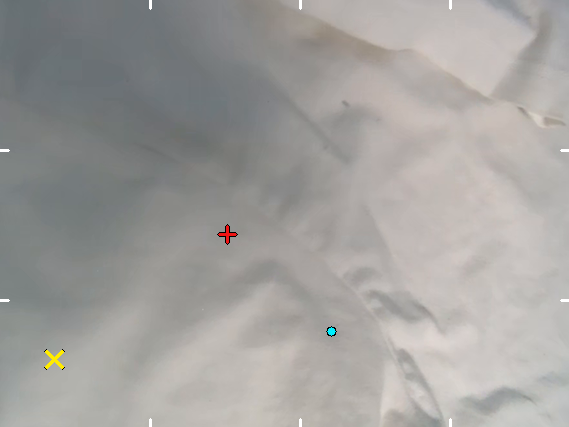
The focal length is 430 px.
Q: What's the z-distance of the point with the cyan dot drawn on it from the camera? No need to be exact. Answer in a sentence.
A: Relative to the camera, the point with the cyan dot drawn on it sits at a depth of 0.19 meters.
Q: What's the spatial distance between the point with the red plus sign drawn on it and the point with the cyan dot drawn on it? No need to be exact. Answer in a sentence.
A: Taking depth into account, the point with the red plus sign drawn on it and the point with the cyan dot drawn on it are 0.06 meters apart.
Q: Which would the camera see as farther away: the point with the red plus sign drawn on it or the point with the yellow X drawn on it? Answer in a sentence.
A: Seen from the camera, of the point with the red plus sign drawn on it and the point with the yellow X drawn on it the further one is the point with the red plus sign drawn on it.
